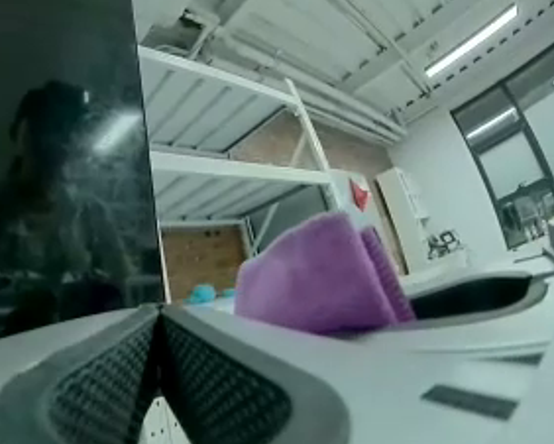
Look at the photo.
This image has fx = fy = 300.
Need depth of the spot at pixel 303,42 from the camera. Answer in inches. 88.5 in
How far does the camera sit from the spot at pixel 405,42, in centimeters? 265.5 cm
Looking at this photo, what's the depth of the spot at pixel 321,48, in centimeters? 238.7 cm
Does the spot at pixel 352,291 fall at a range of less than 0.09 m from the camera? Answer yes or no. No
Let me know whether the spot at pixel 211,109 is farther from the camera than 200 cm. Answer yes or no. No
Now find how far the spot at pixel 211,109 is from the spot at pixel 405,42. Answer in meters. 2.506 m
